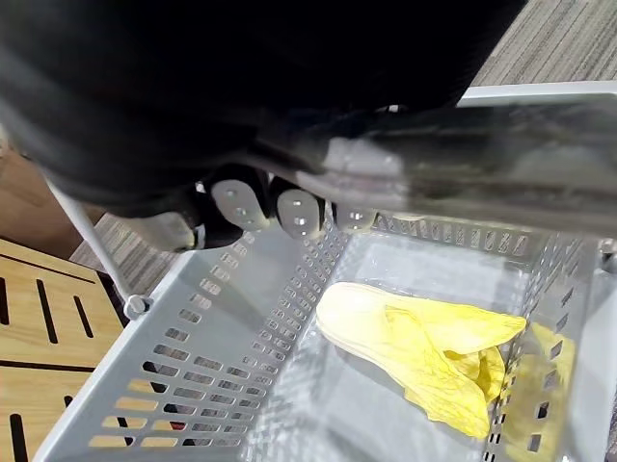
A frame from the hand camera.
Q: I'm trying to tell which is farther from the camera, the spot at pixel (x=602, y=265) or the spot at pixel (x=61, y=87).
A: the spot at pixel (x=602, y=265)
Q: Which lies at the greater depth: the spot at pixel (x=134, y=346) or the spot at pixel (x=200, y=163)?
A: the spot at pixel (x=134, y=346)
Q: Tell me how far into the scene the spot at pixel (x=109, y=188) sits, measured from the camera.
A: 64 millimeters
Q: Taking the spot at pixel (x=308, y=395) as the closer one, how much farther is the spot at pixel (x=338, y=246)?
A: 52 millimeters
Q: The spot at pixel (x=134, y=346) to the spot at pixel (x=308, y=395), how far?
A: 188 millimeters
